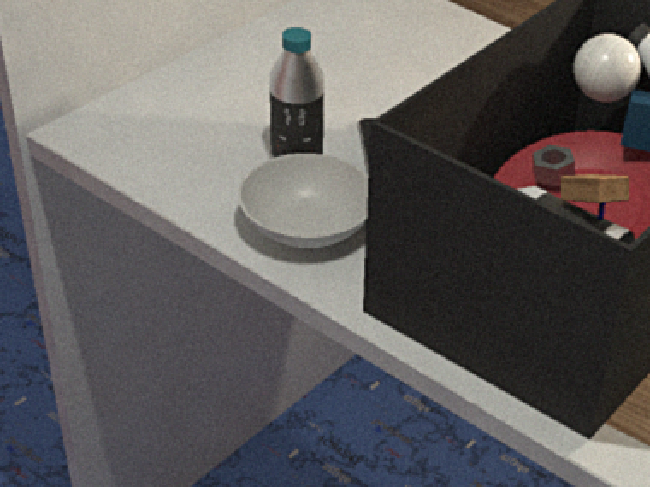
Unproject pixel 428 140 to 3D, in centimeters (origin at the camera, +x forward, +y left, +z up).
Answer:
(118.1, -9.6, 9.5)

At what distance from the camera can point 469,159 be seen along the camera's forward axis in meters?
1.26

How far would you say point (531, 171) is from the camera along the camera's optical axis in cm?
127.0

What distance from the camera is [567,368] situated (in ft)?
3.55

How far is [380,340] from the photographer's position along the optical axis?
1.21 metres

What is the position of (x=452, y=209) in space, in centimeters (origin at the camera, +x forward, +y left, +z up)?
(108.2, -10.8, 2.9)

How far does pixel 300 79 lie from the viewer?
133.1 centimetres

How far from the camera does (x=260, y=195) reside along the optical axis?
4.412 feet

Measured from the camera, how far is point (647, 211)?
120.4 centimetres

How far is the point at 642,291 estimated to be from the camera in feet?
3.41
